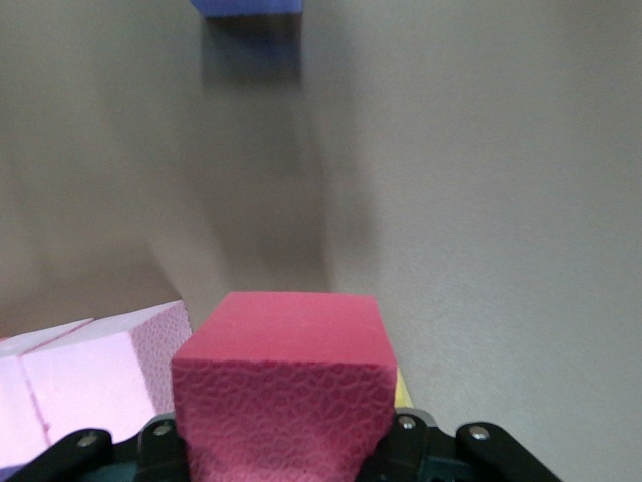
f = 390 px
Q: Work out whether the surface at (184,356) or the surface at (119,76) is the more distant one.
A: The surface at (119,76).
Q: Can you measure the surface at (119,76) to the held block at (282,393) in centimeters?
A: It's about 22.7 cm.
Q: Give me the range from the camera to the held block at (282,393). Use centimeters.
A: Close to 10.2 cm.
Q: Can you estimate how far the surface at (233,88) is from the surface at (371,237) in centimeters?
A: Just about 12.1 cm.
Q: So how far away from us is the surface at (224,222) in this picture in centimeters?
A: That's 24.1 cm.
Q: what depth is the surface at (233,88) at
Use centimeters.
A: Around 23.1 cm.
